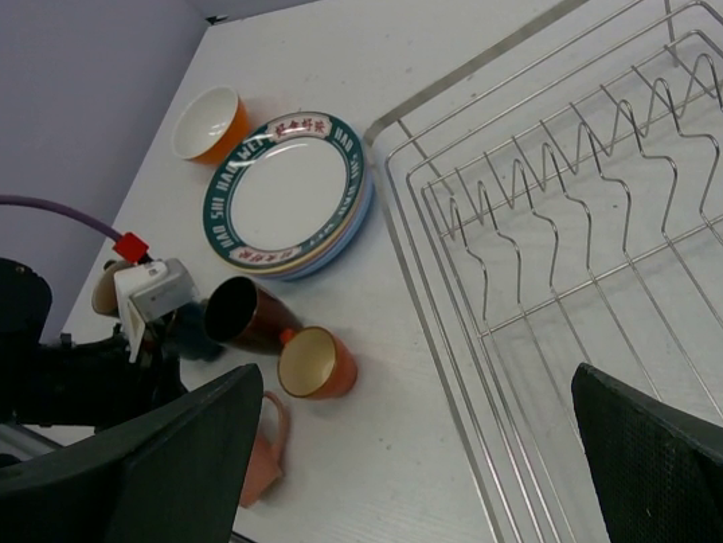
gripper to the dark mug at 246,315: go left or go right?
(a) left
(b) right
(a) left
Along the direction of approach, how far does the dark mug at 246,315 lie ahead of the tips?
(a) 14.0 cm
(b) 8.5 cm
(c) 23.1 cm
(c) 23.1 cm
